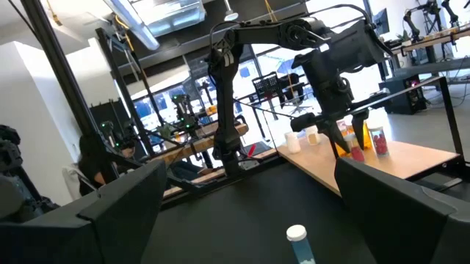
<question>Which way is the white cap @ (x=296, y=232) from the hand, and how far along each of the hand's axes in millimeters? No need to be exact. Digits only. Use signs: + is right and down and forward.</question>
<answer>[75, 187, 162]</answer>
